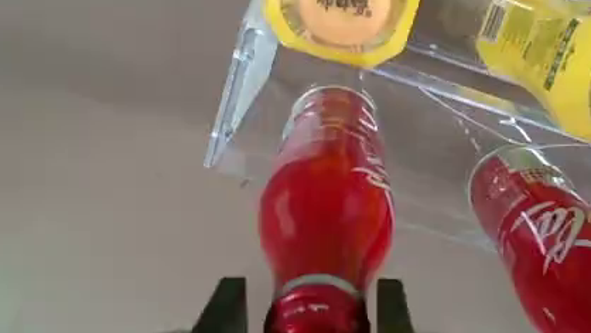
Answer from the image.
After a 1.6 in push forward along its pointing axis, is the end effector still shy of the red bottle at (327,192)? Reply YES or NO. NO
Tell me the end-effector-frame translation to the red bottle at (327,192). right: 0.1 in, up: 1.1 in, forward: 1.0 in
